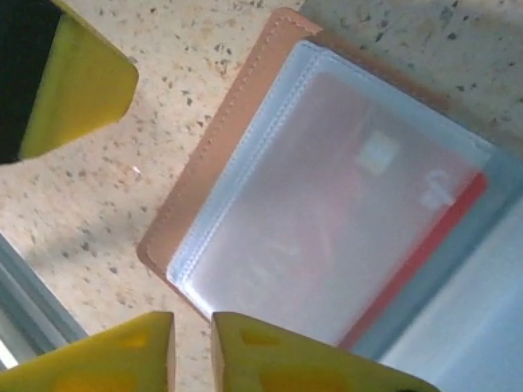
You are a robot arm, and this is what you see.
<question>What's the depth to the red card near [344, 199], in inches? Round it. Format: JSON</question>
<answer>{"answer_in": 6}</answer>
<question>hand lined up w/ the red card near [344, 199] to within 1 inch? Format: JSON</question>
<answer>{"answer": false}</answer>
